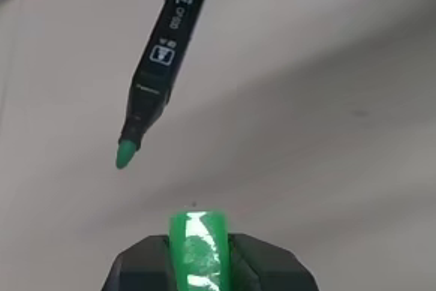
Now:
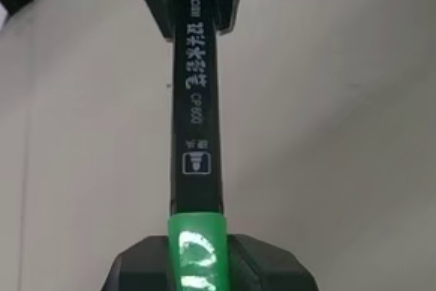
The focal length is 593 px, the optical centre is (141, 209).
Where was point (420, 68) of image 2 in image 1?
[428, 105]
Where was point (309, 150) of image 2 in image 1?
[309, 162]
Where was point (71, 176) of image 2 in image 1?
[50, 142]
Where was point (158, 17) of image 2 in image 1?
moved
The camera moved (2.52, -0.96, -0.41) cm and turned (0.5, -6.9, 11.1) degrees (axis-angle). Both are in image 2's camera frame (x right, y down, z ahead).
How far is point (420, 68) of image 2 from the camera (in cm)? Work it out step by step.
Match in image 1: (428, 105)
Lens distortion: small
With the camera's turn undone = (428, 105) rotated by (-0.5, 6.9, -11.1) degrees = (493, 40)
Parallax in x = 493 - 420 = 73 px
Pixels from centre = 493 - 141 = 352 px
Depth = (focal length * move right - pixels from centre * move ahead) / parallax = (593 * 2.52 - 352 * (-0.41)) / 73 = (1494.36 - (-144.32)) / 73 = 1638.68 / 73 = 22.4 cm
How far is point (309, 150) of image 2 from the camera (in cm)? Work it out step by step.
Match in image 1: (309, 162)
Lens distortion: small
With the camera's turn undone = (309, 162) rotated by (-0.5, 6.9, -11.1) degrees = (376, 125)
Parallax in x = 376 - 309 = 67 px
Pixels from centre = 376 - 141 = 235 px
Depth = (focal length * move right - pixels from centre * move ahead) / parallax = (593 * 2.52 - 235 * (-0.41)) / 67 = (1494.36 - (-96.35)) / 67 = 1590.71 / 67 = 23.7 cm
